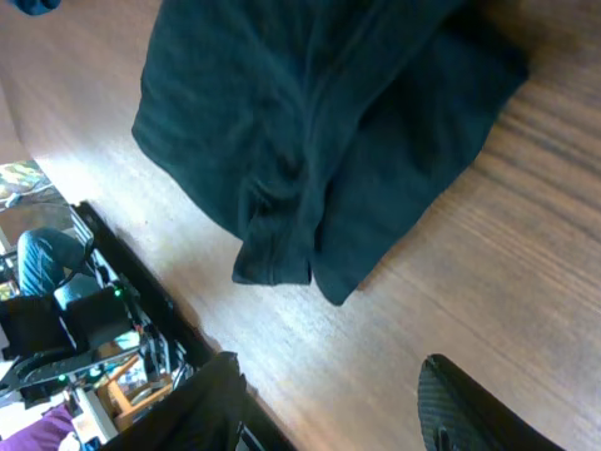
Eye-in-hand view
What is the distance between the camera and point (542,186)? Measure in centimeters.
About 13.7 centimeters from the camera.
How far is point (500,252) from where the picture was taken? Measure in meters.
It's about 0.157 meters away.
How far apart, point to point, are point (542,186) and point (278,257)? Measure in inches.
Around 4.7 inches.
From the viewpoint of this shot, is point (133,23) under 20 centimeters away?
no
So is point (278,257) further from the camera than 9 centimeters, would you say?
yes
